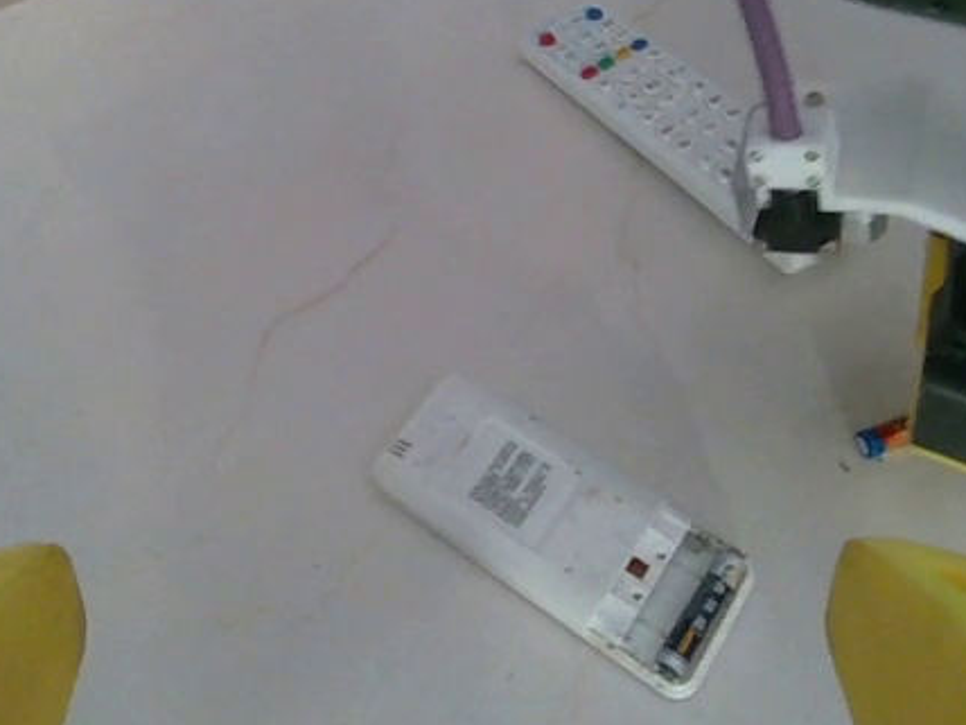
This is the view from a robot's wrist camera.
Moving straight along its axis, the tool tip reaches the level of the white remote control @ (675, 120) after 31.5 cm.
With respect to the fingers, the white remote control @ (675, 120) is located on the right.
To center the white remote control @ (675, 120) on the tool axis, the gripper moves 10.2 cm to the right and 4.5 cm down.
